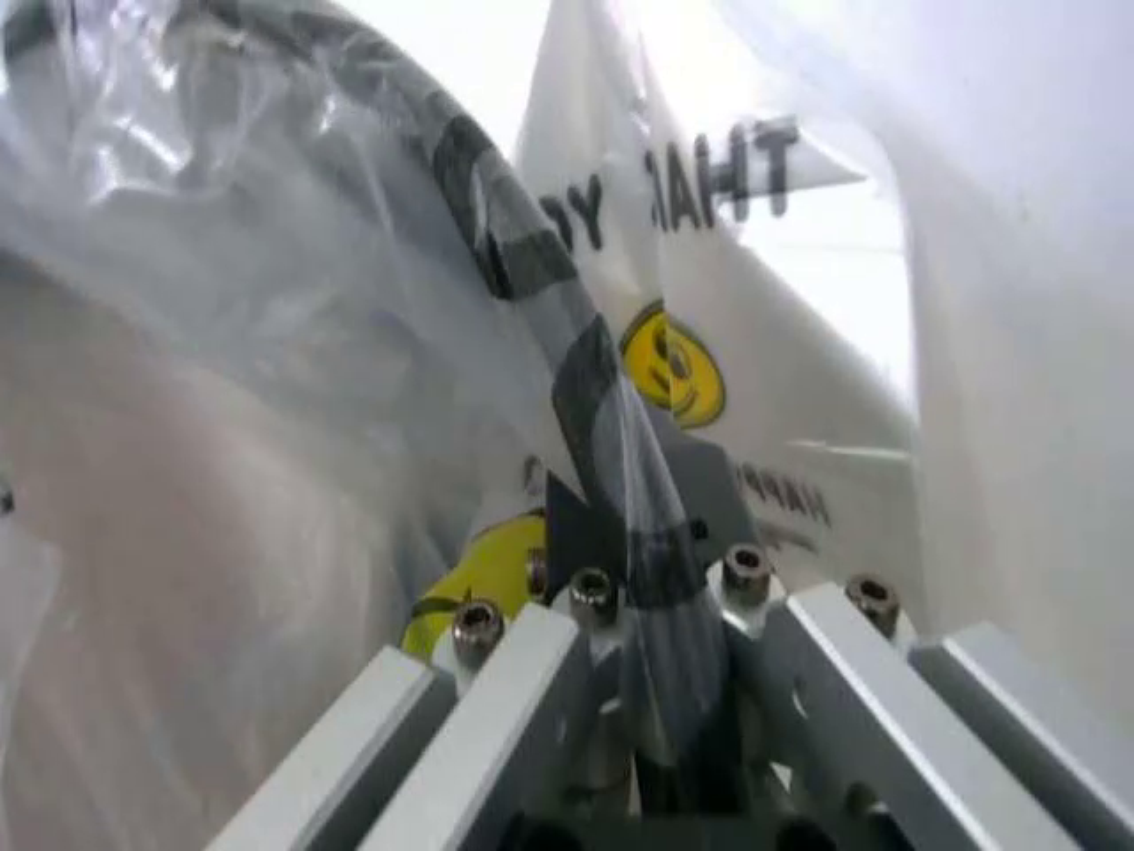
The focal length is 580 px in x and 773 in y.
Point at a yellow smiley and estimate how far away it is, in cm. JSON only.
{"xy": [670, 367], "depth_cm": 36.5}
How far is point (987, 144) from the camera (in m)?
0.263
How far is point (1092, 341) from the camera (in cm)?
26.7
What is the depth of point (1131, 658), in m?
0.303
